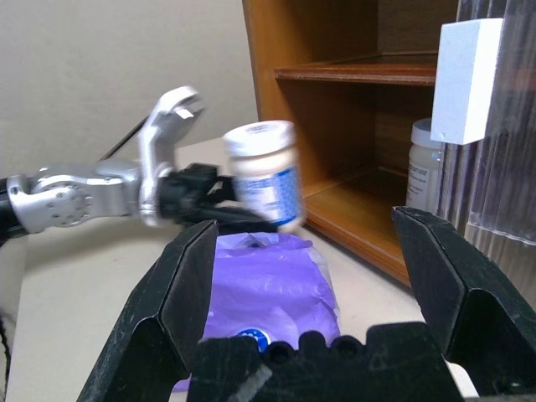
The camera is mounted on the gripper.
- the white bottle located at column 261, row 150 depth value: 10.1 inches
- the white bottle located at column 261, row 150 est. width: 2.1 inches
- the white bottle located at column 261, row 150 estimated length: 3.3 inches
